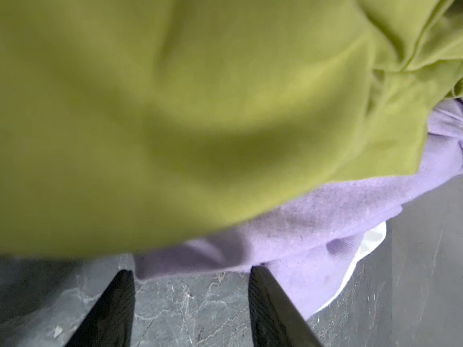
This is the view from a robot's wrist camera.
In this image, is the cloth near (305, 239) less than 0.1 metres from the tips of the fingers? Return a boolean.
True

